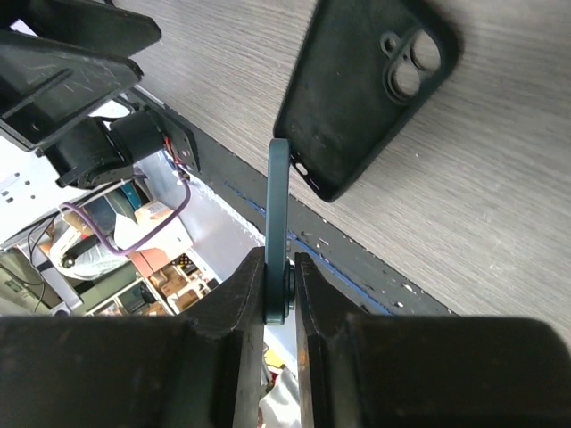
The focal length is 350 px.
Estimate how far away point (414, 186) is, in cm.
20.9
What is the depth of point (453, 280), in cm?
22.7
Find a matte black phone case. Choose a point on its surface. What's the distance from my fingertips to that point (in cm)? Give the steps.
Where the fingertips would meet: pixel (280, 255), depth ≈ 14.9 cm
Matte black phone case: pixel (342, 113), depth ≈ 21.7 cm
Ahead = object depth - fingertip depth = 21.7 - 14.9 = 6.8 cm
Right of the fingertips ≈ 3.7 cm
Down from the fingertips ≈ -8.0 cm
Distance = √(ahead² + right² + down²) = √(6.8² + 3.7² + (-8.0)²) = 11.1 cm
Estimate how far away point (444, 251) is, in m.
0.22
